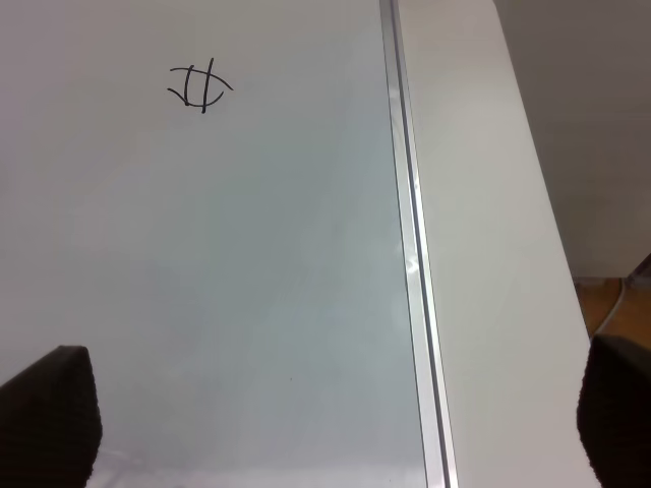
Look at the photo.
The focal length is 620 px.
- From where this photo was taken, how far away is point (556, 188)?
- 110.9 centimeters
- In this picture, how far from the camera is point (17, 401)?
- 9.3 centimeters
- Estimate the distance between the camera and point (38, 434).
- 9.0 centimeters
